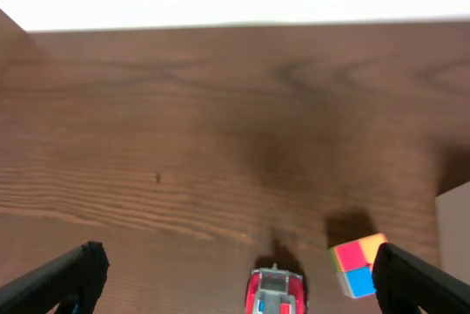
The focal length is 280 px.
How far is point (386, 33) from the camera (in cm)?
42.1
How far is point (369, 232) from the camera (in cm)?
32.8
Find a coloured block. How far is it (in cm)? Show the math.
Location: (348, 252)
Edge pixels: (337, 260), (362, 252)
Apparent size = √((362 − 337)² + (260 − 252)²) = 26 px
Actual size ≈ 2.6 cm
Distance = focal length × actual size ÷ apparent size = 280 × 2.6 ÷ 26 = 28.0 cm
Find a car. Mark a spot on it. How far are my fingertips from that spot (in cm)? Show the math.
Where the fingertips would meet: pixel (232, 257), depth ≈ 9.5 cm
Car: pixel (274, 296), depth ≈ 24.7 cm
Forward = object depth − fingertip depth = 24.7 − 9.5 = 15.2 cm
Right of the fingertips ≈ 3.5 cm
Down from the fingertips ≈ 8.9 cm
Straight-line distance = √(forward² + right² + down²) = √(15.2² + 3.5² + 8.9²) = 18.0 cm
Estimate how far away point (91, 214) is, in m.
0.395
